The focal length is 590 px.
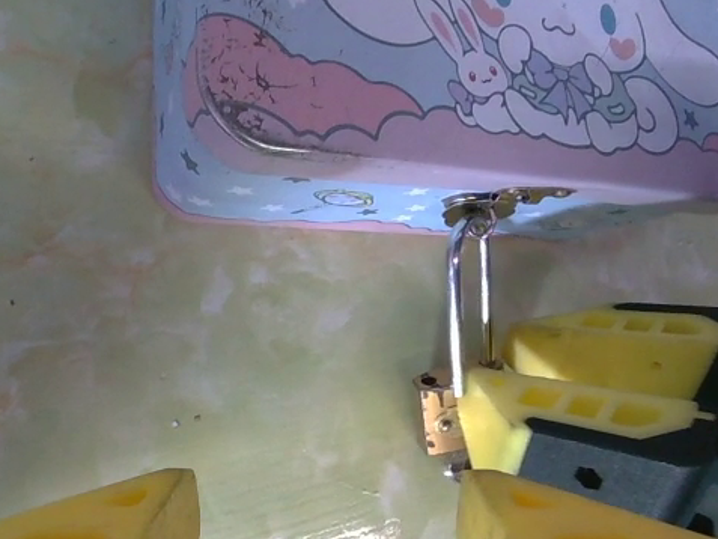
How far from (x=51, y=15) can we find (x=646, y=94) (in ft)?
0.544

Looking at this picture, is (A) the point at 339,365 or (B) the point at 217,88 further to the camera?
(A) the point at 339,365

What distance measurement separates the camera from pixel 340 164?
0.123 m

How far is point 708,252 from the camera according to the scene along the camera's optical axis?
11.27 inches

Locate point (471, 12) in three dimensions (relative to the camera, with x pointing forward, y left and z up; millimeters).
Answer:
(137, -25, 58)

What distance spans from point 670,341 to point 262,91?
136 millimetres

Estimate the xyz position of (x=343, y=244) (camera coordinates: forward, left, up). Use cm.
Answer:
(19.7, 0.5, 0.8)

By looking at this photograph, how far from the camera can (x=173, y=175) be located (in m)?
0.147

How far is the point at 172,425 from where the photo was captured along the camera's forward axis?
0.164m

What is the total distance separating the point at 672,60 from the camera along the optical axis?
0.169 metres

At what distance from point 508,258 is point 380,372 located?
71 mm

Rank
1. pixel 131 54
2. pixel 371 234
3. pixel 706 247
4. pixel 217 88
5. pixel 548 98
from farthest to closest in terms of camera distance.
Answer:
pixel 706 247 → pixel 371 234 → pixel 131 54 → pixel 548 98 → pixel 217 88

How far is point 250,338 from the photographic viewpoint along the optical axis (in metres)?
0.178

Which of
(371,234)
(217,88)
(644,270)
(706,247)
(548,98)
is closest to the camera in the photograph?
(217,88)

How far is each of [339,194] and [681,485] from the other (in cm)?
9.9

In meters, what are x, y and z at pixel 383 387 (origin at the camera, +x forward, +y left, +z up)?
(0.197, -0.008, -0.039)

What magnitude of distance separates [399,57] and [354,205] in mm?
48

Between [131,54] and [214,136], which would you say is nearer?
[214,136]

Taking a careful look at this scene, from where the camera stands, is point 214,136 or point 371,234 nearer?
point 214,136

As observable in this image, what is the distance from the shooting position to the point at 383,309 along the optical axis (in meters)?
0.201

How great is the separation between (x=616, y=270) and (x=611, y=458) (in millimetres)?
141

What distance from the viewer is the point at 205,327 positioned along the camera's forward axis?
0.172m

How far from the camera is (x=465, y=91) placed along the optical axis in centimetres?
13.3
